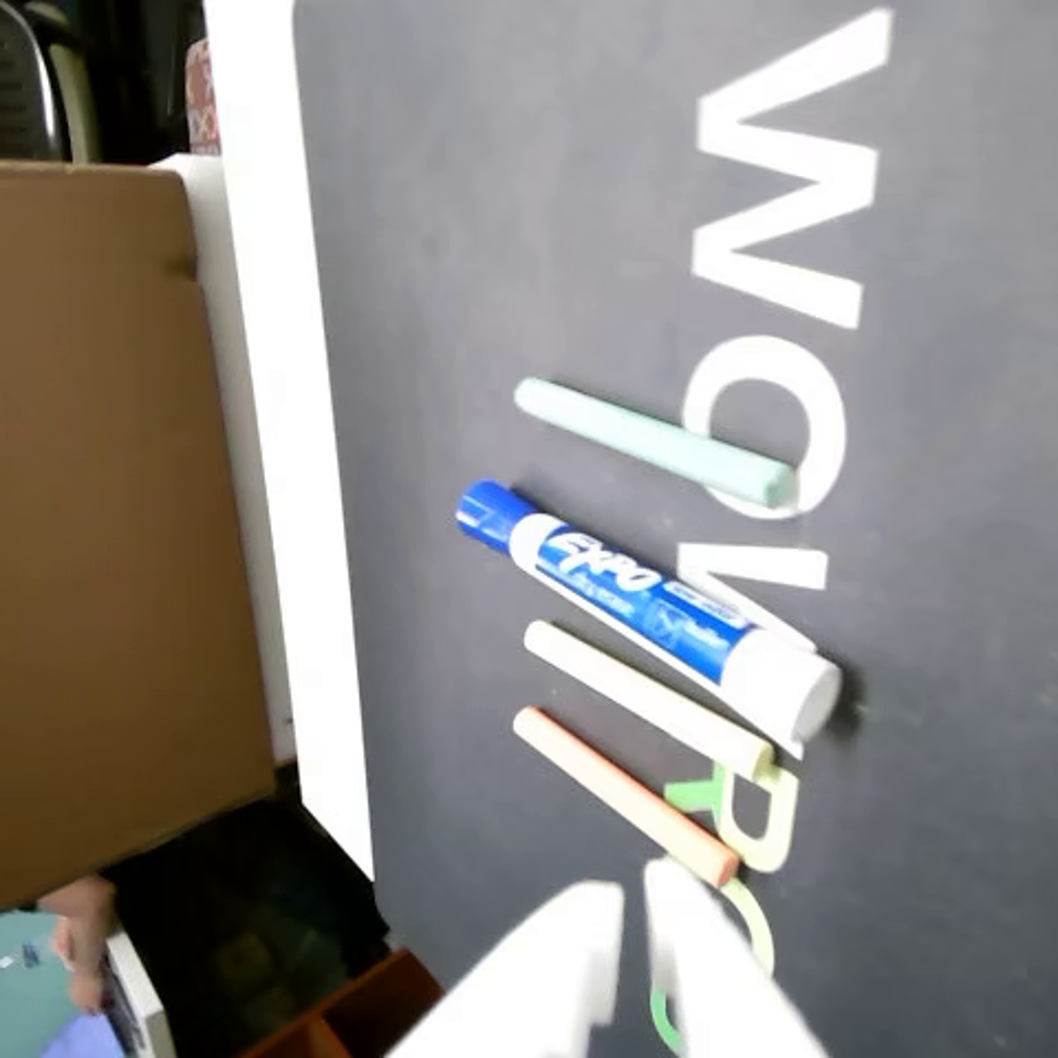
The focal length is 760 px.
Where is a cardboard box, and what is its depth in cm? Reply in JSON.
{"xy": [54, 532], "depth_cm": 40.4}
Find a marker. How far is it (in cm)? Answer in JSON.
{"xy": [649, 611], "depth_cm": 17.4}
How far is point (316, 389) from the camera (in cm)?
30.2
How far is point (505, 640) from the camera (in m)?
0.250
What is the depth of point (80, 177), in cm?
37.0
